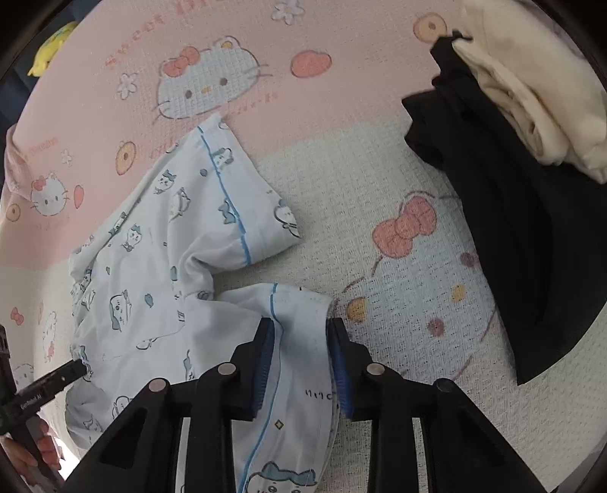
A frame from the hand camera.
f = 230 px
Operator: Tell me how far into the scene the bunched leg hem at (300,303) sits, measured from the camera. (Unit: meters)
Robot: Roughly 0.123m from the viewpoint.
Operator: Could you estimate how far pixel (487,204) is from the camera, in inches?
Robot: Close to 3.6in.
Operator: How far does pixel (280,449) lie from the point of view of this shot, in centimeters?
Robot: It's about 9.6cm away.
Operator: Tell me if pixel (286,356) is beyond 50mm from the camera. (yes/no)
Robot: yes
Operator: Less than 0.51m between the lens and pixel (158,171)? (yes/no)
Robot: yes
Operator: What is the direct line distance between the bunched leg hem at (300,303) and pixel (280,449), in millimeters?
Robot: Close to 84mm.
